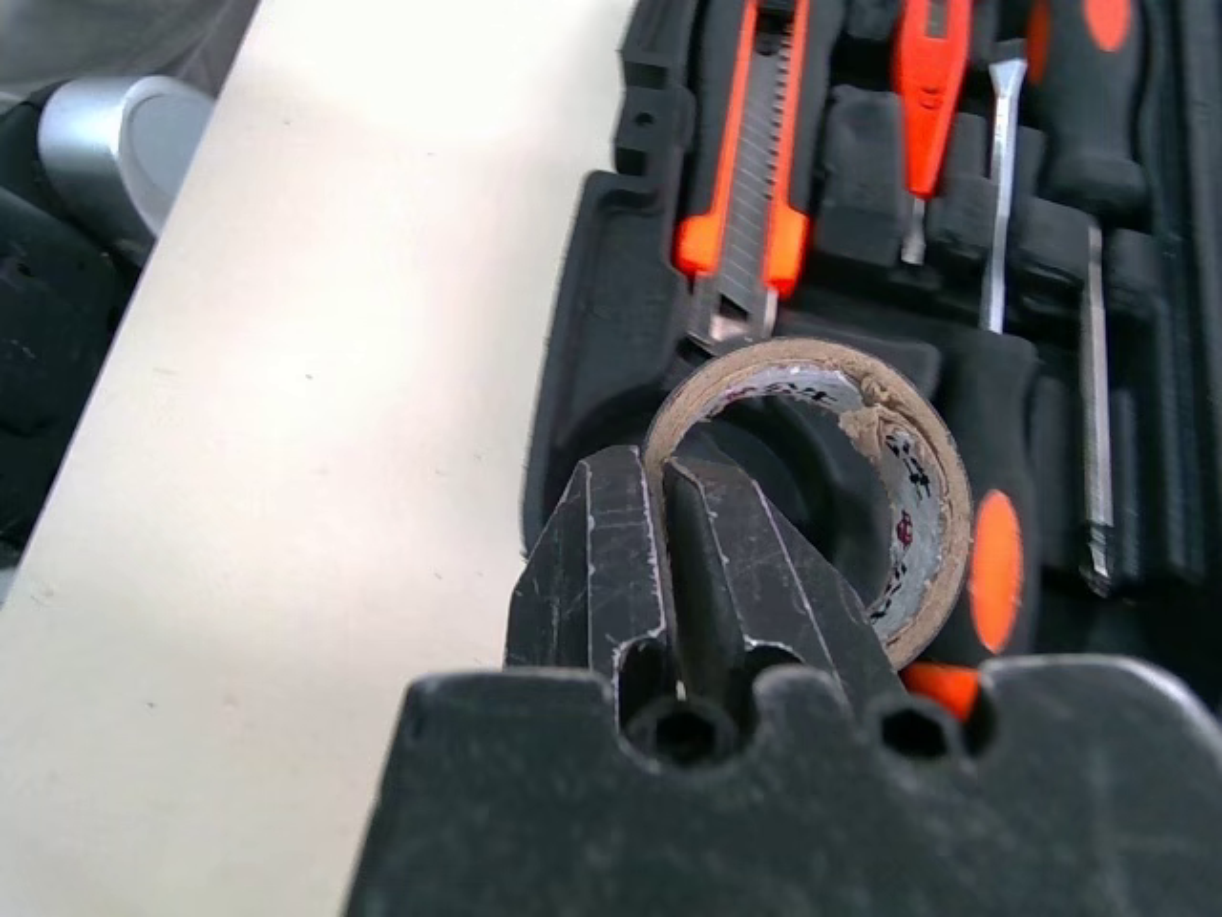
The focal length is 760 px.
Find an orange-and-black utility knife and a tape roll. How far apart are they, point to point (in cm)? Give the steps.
Orange-and-black utility knife: pixel (766, 48), depth ≈ 18.9 cm
Tape roll: pixel (884, 415), depth ≈ 11.6 cm
Offset across the image ≈ 9.5 cm
Depth offset = 18.9 − 11.6 = 7.3 cm
Straight-line distance = √(offset across the image² + depth offset²) = √(9.5² + 7.3²) = 12.0 cm
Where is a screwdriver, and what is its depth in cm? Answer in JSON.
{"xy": [930, 109], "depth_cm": 18.3}
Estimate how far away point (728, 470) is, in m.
0.090
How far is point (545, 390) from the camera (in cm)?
14.7
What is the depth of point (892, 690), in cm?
6.1
